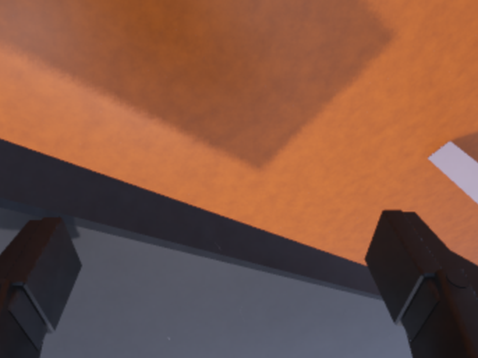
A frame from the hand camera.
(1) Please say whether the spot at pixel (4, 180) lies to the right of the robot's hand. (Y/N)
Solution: N.
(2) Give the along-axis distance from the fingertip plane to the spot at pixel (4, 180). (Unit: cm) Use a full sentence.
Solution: Projected onto the approach axis, the distance from the fingertips to the spot at pixel (4, 180) comes to 1.1 cm.
